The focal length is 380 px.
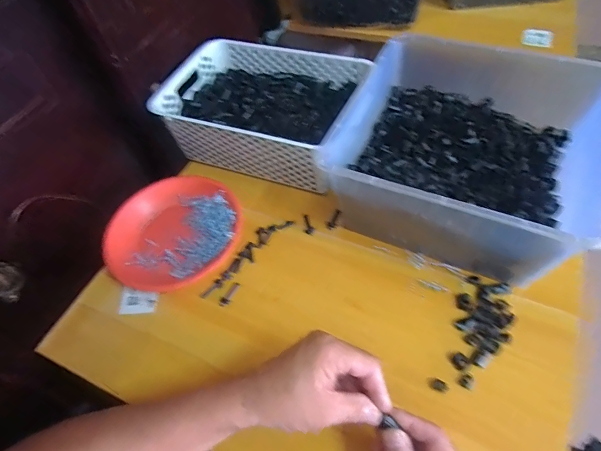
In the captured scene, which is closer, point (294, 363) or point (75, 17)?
point (294, 363)

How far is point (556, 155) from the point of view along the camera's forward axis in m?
0.550

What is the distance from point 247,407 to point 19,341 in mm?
438

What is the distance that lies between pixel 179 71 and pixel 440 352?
562 mm

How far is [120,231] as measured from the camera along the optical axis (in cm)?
56.6

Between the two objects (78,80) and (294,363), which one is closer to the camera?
(294,363)

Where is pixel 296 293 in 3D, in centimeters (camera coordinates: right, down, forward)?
(-0.5, 8.9, 50.0)

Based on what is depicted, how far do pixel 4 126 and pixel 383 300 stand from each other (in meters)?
0.506

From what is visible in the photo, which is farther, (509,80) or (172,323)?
(509,80)

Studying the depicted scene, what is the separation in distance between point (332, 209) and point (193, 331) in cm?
25.5

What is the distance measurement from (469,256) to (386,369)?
7.08 inches

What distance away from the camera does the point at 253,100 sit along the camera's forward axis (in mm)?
635

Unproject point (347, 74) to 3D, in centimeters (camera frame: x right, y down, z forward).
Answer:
(7.7, -24.3, 62.0)

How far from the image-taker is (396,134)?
0.586 m

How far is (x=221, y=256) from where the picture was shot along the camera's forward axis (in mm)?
517

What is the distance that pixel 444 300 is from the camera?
47.2 centimetres

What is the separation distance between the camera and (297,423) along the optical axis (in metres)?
0.310

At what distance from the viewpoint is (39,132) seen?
0.524 metres

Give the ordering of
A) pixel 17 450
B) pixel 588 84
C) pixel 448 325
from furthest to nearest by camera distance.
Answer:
pixel 588 84 → pixel 448 325 → pixel 17 450

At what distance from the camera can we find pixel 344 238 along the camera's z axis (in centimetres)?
54.3

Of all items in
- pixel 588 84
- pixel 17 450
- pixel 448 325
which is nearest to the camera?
pixel 17 450

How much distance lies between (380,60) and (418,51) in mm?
68

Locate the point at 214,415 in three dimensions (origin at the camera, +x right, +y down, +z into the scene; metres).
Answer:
(-0.071, 0.157, 0.318)
